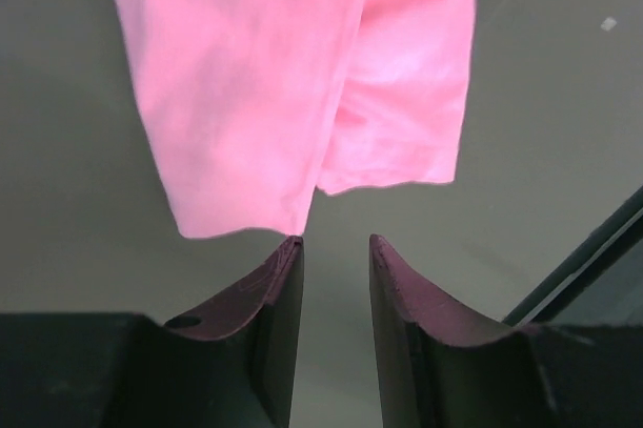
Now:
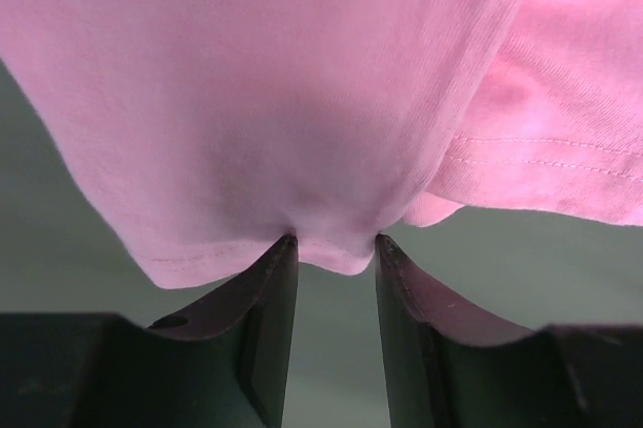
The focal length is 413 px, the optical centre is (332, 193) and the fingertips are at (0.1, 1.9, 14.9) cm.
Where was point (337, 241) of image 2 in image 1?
[289, 209]
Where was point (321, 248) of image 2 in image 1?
[278, 214]
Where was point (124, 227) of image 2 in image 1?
[169, 181]
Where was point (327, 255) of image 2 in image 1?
[283, 219]
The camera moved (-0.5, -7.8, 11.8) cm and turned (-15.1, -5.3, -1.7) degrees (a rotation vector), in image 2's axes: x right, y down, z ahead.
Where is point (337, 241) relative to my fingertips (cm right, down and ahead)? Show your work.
In image 1: (289, 209)
Lens distortion: small
Corrected for the turn = (289, 209) rotated by (15.1, 5.3, 1.7) degrees = (328, 98)
Shift in y = 98 - 241 = -143 px
Pixels from centre = 98 - 193 = -95 px
Depth = (focal length * move down - pixels from centre * move ahead) / shift = (413 * (-7.8) - (-95) * 11.8) / (-143) = (-3221.4 - (-1121)) / (-143) = -2100.4 / (-143) = 14.7 cm
Right of the camera = (x - centre x) * depth / focal length = (337 - 332) * 14.7 / 413 = 0.2 cm
Down from the camera = (y - centre y) * depth / focal length = (241 - 193) * 14.7 / 413 = 1.7 cm
Offset = (right, down, depth) - fingertips = (0.2, 1.7, 14.7) - (0.1, 1.9, 14.9) = (0.1, -0.2, -0.2) cm
Between the fingers? yes
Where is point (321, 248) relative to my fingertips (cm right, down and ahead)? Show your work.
In image 1: (278, 214)
Lens distortion: small
Corrected for the turn = (278, 214) rotated by (15.1, 5.3, 1.7) degrees = (317, 103)
Shift in y = 103 - 248 = -145 px
Pixels from centre = 103 - 193 = -90 px
Depth = (focal length * move down - pixels from centre * move ahead) / shift = (413 * (-7.8) - (-90) * 11.8) / (-145) = (-3221.4 - (-1062)) / (-145) = -2159.4 / (-145) = 14.9 cm
Right of the camera = (x - centre x) * depth / focal length = (321 - 332) * 14.9 / 413 = -0.4 cm
Down from the camera = (y - centre y) * depth / focal length = (248 - 193) * 14.9 / 413 = 2.0 cm
Offset = (right, down, depth) - fingertips = (-0.4, 2.0, 14.9) - (0.1, 1.9, 14.9) = (-0.5, 0.1, 0.0) cm
Between the fingers? yes
